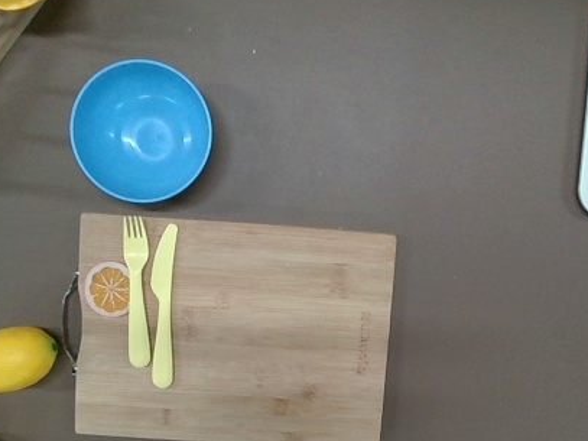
Q: what depth is the bamboo cutting board located at x=283, y=344 at
(Unit: mm) A rough figure will do.
A: 587 mm.
Q: what depth is the spot at x=58, y=138 at
(Unit: mm) A rough figure will do.
A: 601 mm.
Q: what depth is the spot at x=84, y=433 at
(Unit: mm) A rough figure will do.
A: 595 mm.
Q: what depth is the spot at x=292, y=249 at
(Unit: mm) A rough figure will do.
A: 586 mm.
